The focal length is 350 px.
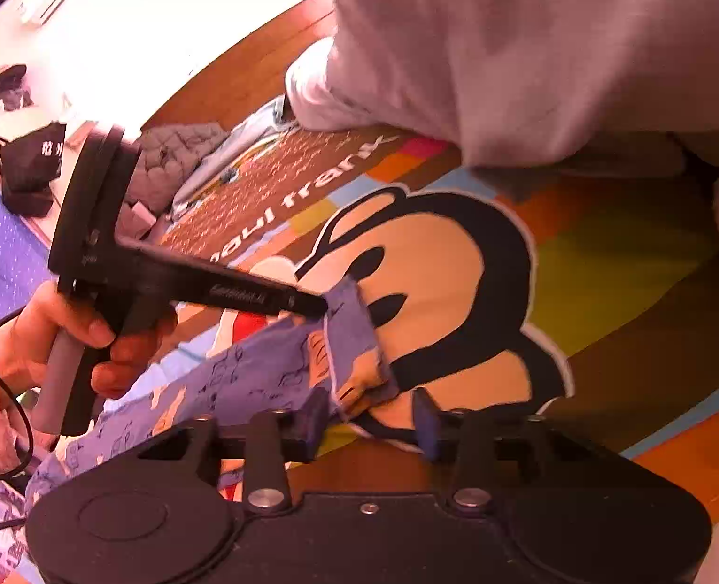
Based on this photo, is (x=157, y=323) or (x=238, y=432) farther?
(x=157, y=323)

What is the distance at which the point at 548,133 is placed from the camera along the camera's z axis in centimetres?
9.5

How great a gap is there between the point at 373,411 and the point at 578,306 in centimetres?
12.3

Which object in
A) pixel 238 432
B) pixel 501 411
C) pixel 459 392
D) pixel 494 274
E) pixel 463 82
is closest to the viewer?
pixel 238 432

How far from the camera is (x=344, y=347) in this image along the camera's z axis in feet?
0.726

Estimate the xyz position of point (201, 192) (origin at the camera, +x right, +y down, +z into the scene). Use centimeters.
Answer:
(-69.5, -44.3, 139.5)

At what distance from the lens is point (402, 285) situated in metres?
0.256

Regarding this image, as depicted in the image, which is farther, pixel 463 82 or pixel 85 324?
pixel 85 324

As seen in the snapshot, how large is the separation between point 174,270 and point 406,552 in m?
0.163

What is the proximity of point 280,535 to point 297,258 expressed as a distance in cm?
36.0

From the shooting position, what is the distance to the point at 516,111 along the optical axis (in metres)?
0.103

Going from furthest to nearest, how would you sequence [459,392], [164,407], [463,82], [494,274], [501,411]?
[164,407], [494,274], [459,392], [501,411], [463,82]

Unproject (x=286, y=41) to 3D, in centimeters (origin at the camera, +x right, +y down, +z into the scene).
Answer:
(-38.3, -129.1, 144.2)

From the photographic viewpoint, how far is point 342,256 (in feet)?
1.114

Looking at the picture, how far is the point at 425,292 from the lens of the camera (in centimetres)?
23.7

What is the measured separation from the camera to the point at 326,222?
1.378ft

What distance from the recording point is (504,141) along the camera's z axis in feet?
0.368

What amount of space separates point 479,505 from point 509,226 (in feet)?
0.719

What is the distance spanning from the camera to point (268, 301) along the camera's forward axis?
20.6 centimetres

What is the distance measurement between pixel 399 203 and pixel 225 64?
1.733m

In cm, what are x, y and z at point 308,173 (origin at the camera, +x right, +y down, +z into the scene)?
(-9.6, -22.1, 62.7)

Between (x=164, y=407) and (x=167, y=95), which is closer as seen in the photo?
(x=164, y=407)

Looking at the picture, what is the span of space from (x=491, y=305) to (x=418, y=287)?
62 millimetres
